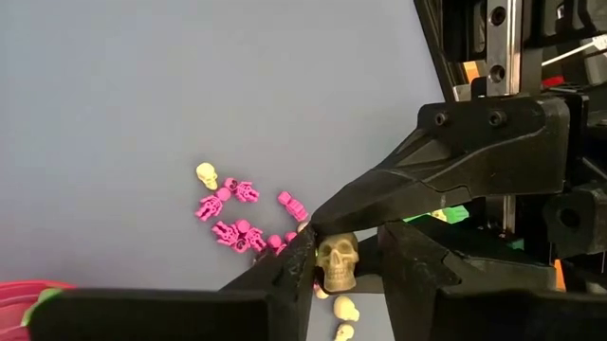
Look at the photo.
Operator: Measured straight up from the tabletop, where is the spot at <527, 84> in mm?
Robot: 232 mm
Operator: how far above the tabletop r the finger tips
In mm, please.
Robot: 187 mm
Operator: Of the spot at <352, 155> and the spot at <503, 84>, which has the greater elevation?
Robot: the spot at <503, 84>
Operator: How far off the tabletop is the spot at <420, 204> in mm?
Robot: 211 mm
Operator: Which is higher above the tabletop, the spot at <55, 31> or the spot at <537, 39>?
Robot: the spot at <537, 39>
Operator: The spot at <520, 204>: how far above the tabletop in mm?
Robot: 221 mm
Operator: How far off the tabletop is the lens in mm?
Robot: 272 mm
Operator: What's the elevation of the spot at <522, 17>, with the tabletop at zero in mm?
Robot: 236 mm
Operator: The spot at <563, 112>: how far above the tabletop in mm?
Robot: 246 mm
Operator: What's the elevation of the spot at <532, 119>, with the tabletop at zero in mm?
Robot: 239 mm
